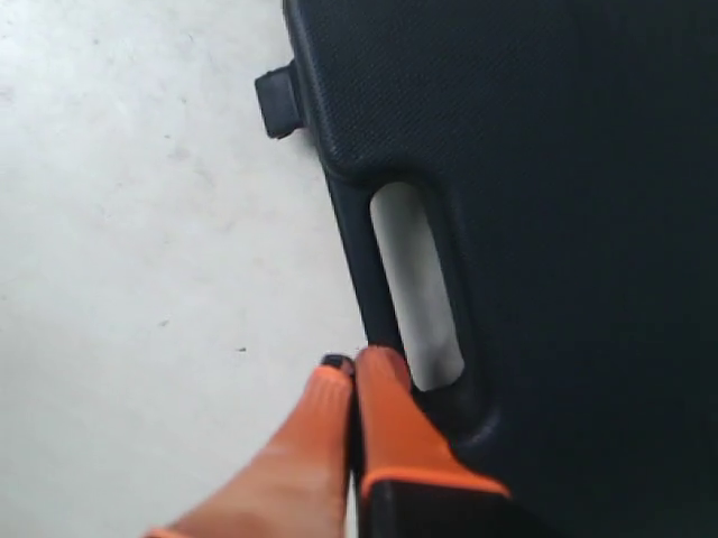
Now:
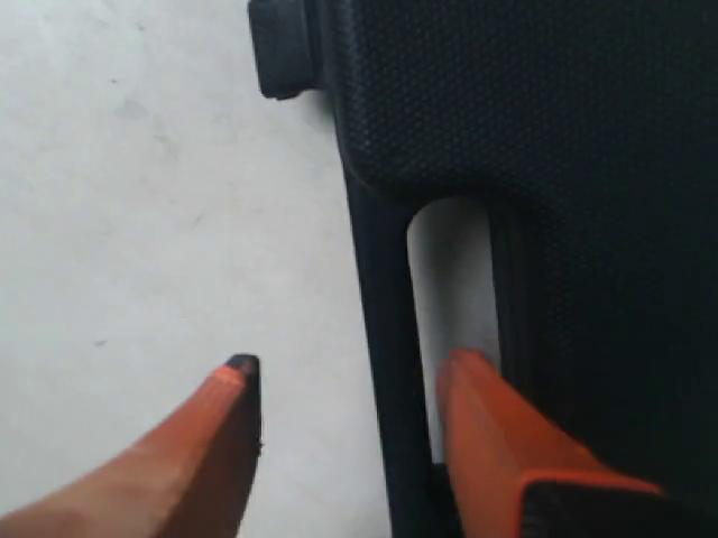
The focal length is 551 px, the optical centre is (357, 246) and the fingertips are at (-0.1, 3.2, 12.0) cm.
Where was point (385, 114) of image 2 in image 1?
[343, 129]
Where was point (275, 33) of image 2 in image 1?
[273, 97]
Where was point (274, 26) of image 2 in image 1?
[272, 93]
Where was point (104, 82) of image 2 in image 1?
[160, 137]
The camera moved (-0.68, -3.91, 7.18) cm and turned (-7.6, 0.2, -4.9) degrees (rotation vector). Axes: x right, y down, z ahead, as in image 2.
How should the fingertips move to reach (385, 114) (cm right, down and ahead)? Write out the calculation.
Match in image 1: (343, 129)
Lens distortion: small
With the camera's turn undone = (343, 129) rotated by (7.6, -0.2, 4.9) degrees = (354, 49)
Parallax in y = 49 - 114 = -65 px
Pixels from centre = 49 - 246 = -197 px
Depth = (focal length × move down - pixels from centre × move ahead) / parallax = (551 × (-3.91) - (-197) × 7.18) / (-65) = (-2154.41 - (-1414.46)) / (-65) = -739.95 / (-65) = 11.4 cm
Right of the camera = (x - centre x) × depth / focal length = (385 - 357) × 11.4 / 551 = 0.6 cm
Down from the camera = (y - centre y) × depth / focal length = (114 - 246) × 11.4 / 551 = -2.7 cm
From the fingertips = (right, down, depth) - fingertips = (0.6, -2.7, 11.4) - (-0.1, 3.2, 12.0) = (0.7, -5.9, -0.6) cm
Would closing now pinch that exact spot? no
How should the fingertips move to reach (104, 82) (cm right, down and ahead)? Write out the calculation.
Match in image 1: (160, 137)
Lens distortion: small
With the camera's turn undone = (160, 137) rotated by (7.6, -0.2, 4.9) degrees = (164, 41)
Parallax in x = 164 - 104 = 60 px
Pixels from centre = 164 - 357 = -193 px
Depth = (focal length × move right - pixels from centre × move ahead) / parallax = (551 × (-0.68) - (-193) × 7.18) / 60 = (-374.68 - (-1385.74)) / 60 = 1011.06 / 60 = 16.9 cm
Right of the camera = (x - centre x) × depth / focal length = (104 - 357) × 16.9 / 551 = -7.8 cm
Down from the camera = (y - centre y) × depth / focal length = (82 - 246) × 16.9 / 551 = -5.0 cm
From the fingertips = (right, down, depth) - fingertips = (-7.8, -5.0, 16.9) - (-0.1, 3.2, 12.0) = (-7.7, -8.2, 4.9) cm
Would closing now pinch that exact spot? no
